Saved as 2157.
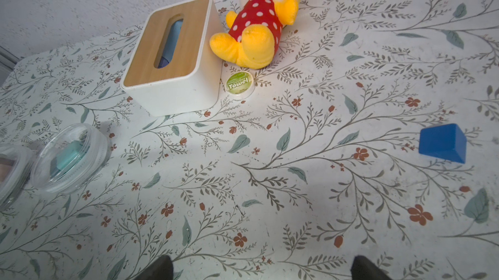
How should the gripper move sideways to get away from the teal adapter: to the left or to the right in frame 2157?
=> right
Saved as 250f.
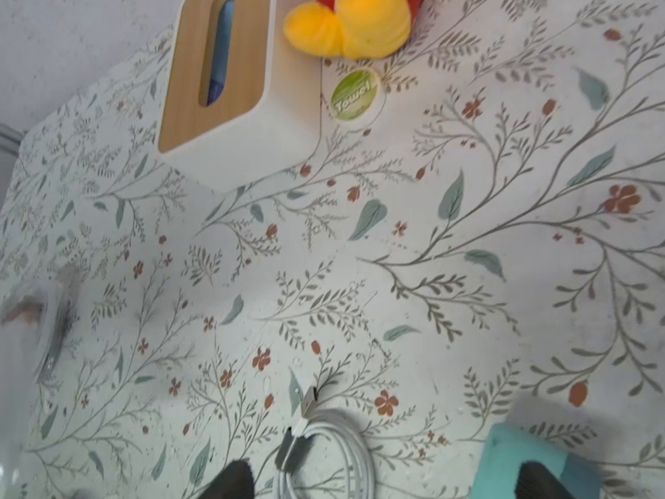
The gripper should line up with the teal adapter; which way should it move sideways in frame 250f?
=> right
